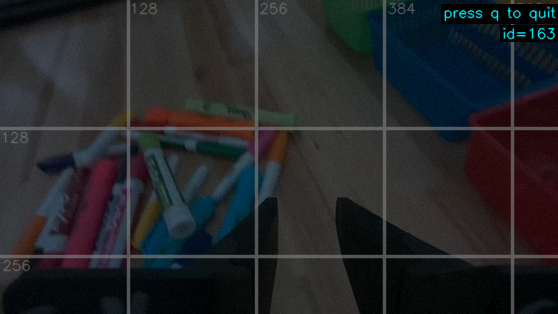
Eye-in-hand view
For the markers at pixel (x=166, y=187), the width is 0.6 inches.
